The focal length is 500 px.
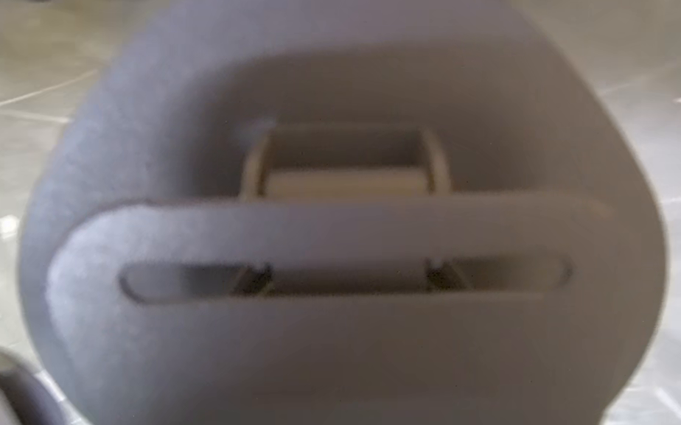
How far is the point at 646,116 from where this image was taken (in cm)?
17.5

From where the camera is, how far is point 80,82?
0.24 meters

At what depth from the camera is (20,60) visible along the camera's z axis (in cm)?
24.9

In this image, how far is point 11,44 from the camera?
0.25 metres

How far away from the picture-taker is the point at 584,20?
0.582 feet

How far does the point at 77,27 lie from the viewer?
237mm

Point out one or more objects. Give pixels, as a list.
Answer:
- phone stand [354, 379]
